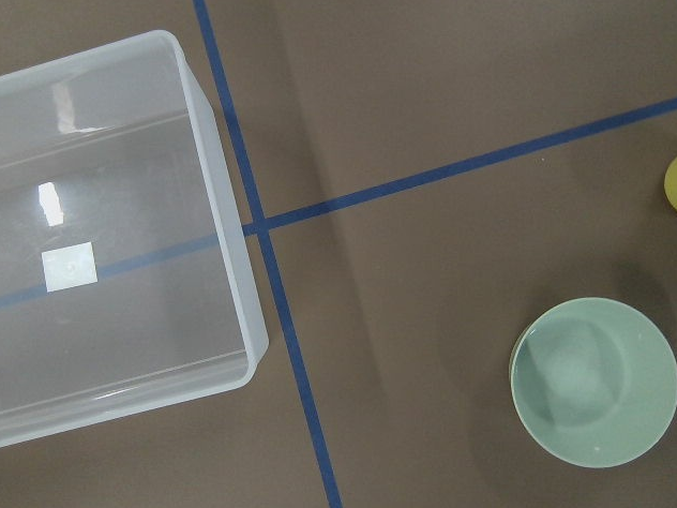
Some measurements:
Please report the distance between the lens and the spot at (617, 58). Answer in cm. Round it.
42 centimetres
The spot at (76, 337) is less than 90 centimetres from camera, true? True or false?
true
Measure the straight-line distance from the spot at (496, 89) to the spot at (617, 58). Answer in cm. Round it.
11 centimetres
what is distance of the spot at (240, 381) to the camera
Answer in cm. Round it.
31 centimetres
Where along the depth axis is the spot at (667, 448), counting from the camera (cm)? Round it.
40 centimetres
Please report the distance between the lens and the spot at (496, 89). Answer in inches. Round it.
17 inches
